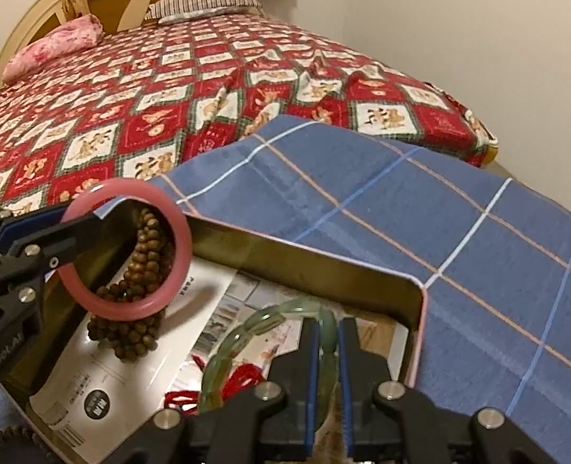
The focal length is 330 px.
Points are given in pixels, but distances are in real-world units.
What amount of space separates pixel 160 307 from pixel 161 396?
0.051m

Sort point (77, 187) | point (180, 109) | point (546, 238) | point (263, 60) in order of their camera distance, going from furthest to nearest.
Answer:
1. point (263, 60)
2. point (180, 109)
3. point (77, 187)
4. point (546, 238)

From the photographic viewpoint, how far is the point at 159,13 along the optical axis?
136.4 centimetres

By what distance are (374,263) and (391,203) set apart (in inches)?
2.46

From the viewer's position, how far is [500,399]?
0.448 ft

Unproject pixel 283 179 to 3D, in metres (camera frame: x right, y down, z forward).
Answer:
(-0.002, -0.044, 0.270)

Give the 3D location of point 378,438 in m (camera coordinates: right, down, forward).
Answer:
(0.019, 0.045, 0.058)

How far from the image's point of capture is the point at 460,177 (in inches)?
10.75

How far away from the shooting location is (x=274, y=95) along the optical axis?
1.362 ft

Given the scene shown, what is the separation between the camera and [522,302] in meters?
0.180

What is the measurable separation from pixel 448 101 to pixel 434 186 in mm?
349

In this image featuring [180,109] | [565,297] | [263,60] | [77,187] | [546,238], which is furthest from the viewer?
[263,60]

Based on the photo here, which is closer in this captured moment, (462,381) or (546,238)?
(462,381)

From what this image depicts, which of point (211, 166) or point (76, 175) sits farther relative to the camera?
point (76, 175)

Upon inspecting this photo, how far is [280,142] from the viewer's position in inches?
11.41

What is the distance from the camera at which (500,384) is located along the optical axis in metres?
0.143

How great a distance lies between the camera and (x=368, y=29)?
1.766m

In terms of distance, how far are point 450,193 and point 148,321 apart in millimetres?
259

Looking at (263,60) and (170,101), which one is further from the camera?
(263,60)

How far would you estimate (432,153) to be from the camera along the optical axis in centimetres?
29.5

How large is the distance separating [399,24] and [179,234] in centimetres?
189.9

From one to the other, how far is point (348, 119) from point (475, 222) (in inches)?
8.42

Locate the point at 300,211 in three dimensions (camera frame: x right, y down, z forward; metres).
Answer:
(0.011, -0.016, 0.254)
